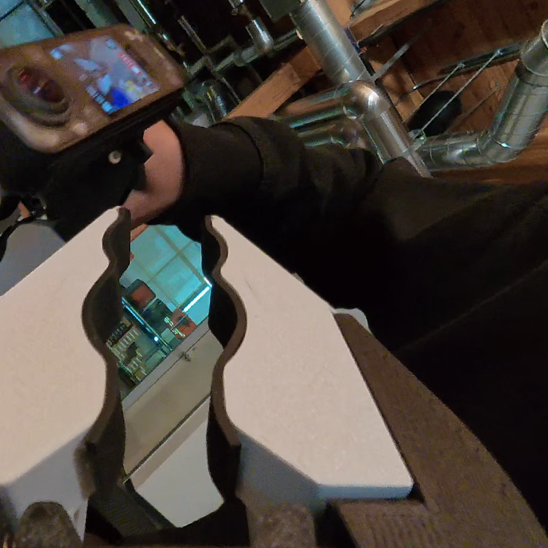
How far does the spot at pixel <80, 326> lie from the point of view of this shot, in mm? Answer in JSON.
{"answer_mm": 84}
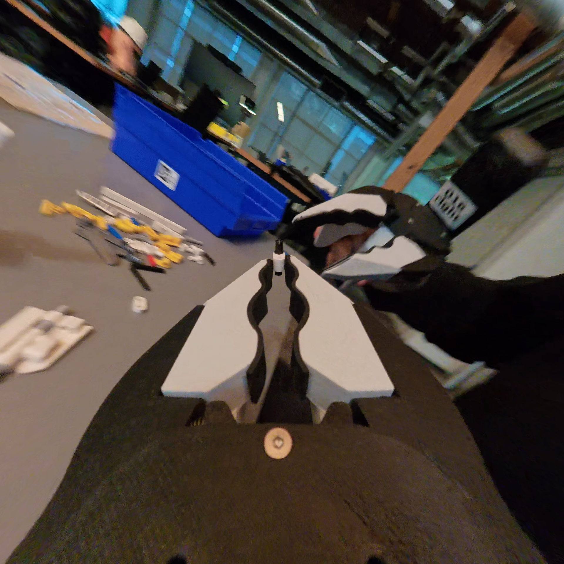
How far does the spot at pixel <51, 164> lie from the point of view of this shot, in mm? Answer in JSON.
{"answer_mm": 282}
